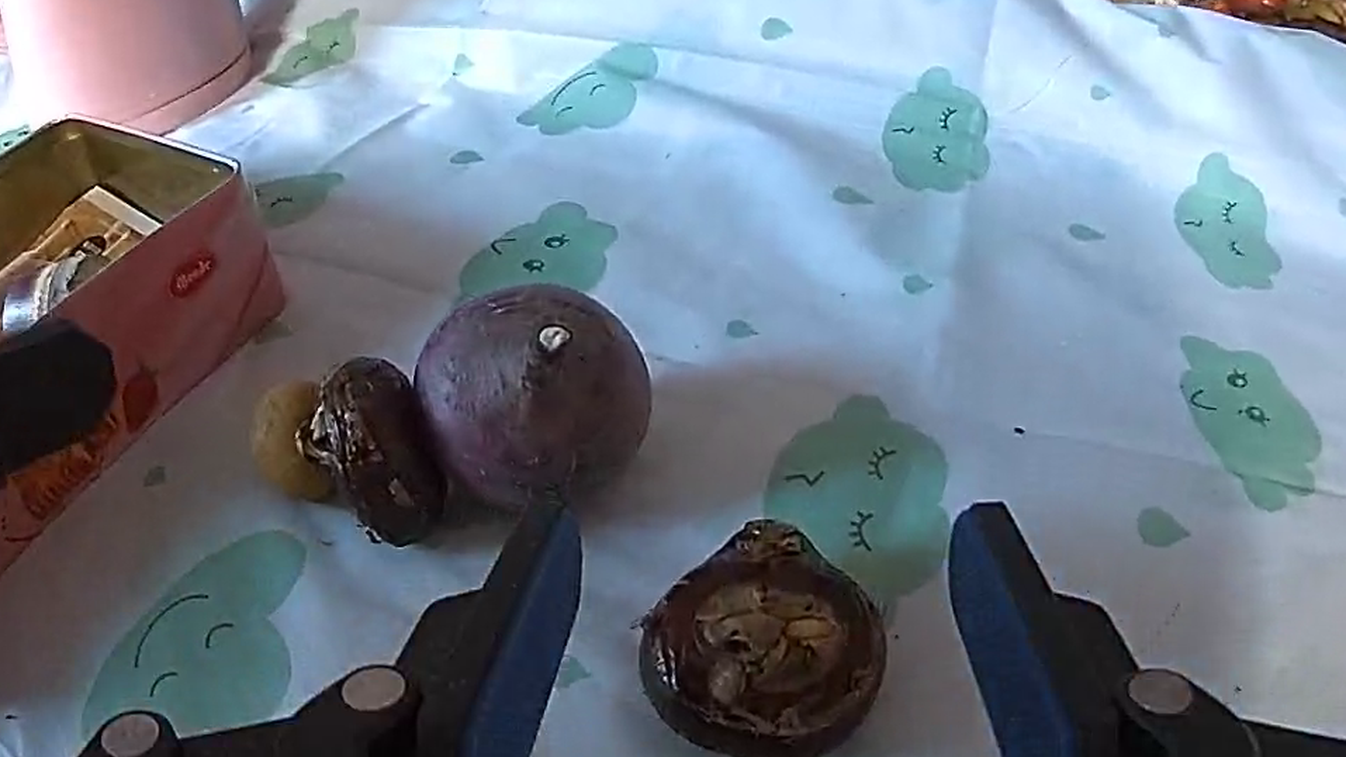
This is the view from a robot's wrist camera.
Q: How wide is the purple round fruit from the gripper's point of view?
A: Roughly 47 mm.
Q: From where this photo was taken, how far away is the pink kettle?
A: Roughly 311 mm.
